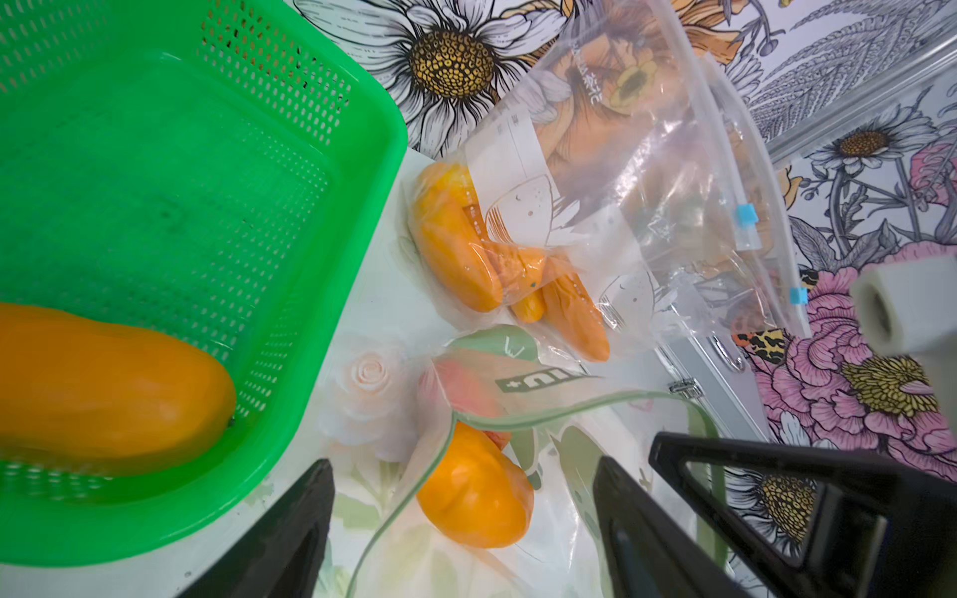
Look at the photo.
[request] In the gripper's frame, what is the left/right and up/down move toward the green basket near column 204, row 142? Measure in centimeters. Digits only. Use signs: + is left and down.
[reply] [23.8, -6.2]
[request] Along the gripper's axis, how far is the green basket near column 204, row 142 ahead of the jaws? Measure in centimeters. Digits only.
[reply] 26.4
